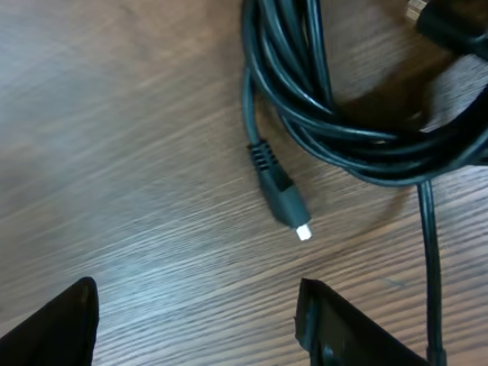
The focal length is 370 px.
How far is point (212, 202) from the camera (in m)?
0.18
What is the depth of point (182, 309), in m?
0.22
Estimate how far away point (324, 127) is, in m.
0.14
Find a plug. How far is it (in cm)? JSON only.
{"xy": [279, 190], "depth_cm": 16.1}
